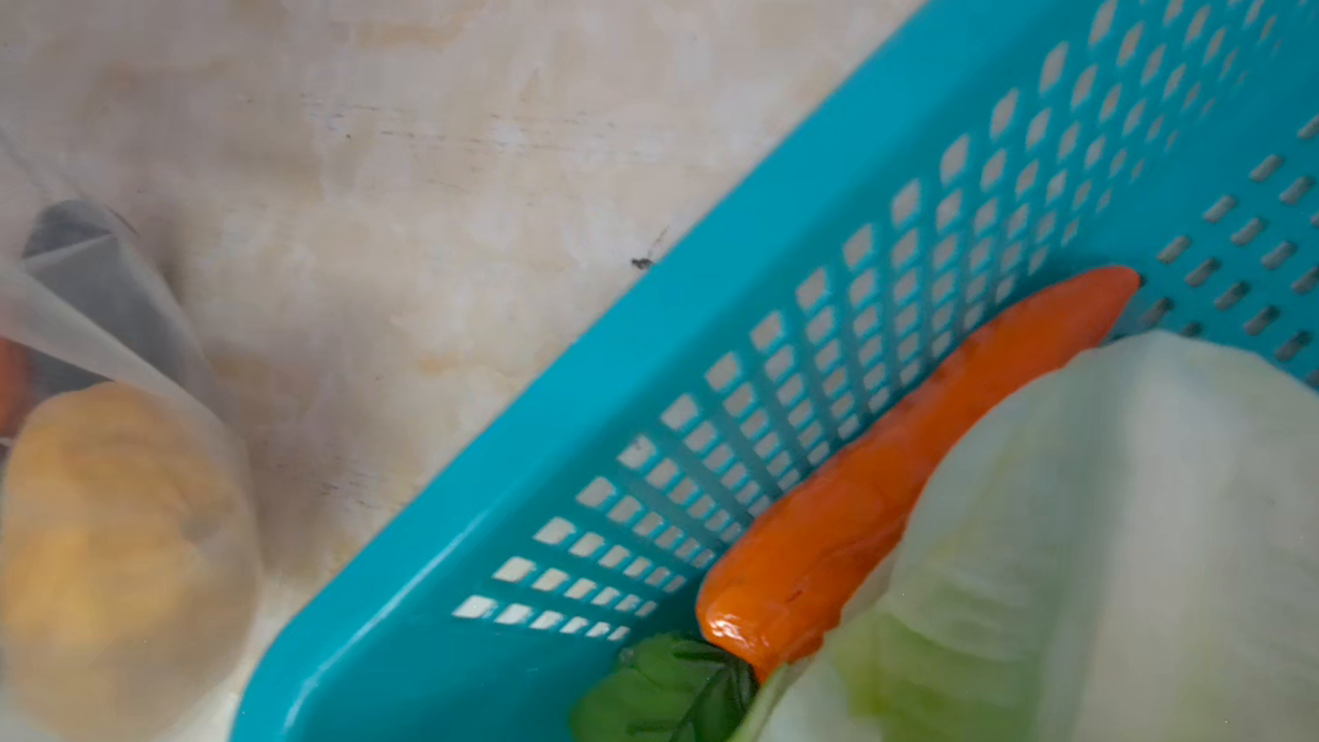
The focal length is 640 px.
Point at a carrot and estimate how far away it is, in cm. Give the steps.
Pixel: (786, 578)
Opposite edges: (725, 649), (1073, 278)
Size in pixels = √((1073 − 725)² + (649 − 278)²) = 509 px
Physical size ≈ 13.1 cm
Distance = focal length × physical size / size in pixels = 640 × 13.1 / 509 = 16.5 cm
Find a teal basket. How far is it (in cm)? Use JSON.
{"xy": [1260, 104], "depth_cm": 17.3}
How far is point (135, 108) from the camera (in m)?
0.297
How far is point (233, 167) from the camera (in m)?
0.276
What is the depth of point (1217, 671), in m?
0.095
